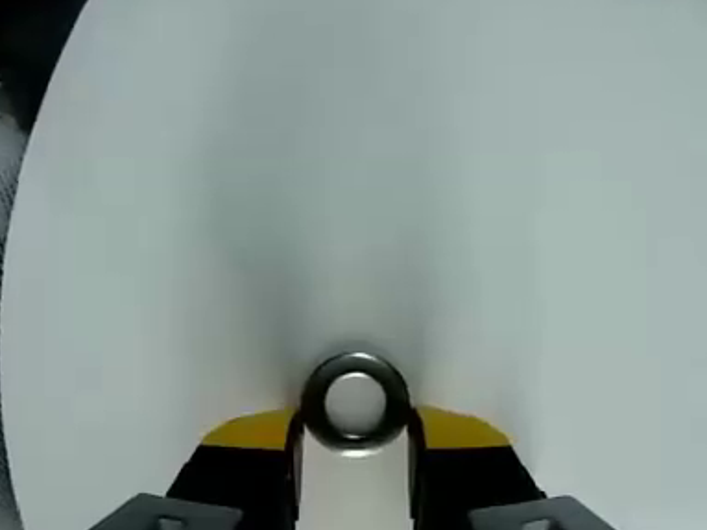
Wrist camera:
need distance the washer at pixel 357,403 to the white table at pixel 462,130
~4.3 in
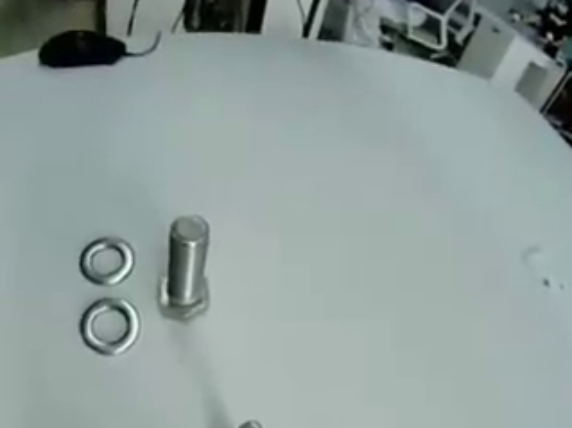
need distance the stud at pixel 187,265 to the spot at 251,86
~11.6 in
